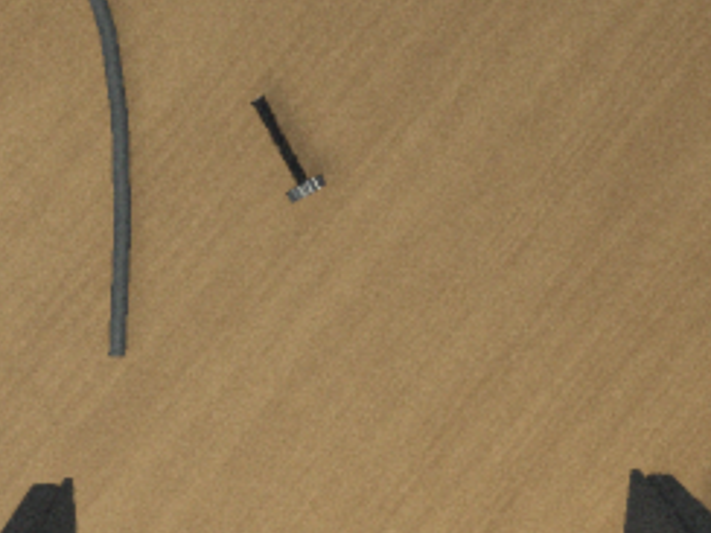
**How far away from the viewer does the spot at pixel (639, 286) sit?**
roughly 38.9 centimetres

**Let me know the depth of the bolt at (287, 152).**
roughly 34.9 centimetres

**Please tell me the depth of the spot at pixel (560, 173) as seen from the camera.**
roughly 38.1 centimetres

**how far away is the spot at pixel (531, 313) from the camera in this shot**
roughly 38.0 centimetres

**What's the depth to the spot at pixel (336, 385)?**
roughly 36.4 centimetres

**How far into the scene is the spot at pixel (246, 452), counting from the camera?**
roughly 35.8 centimetres

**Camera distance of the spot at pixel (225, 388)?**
roughly 35.6 centimetres

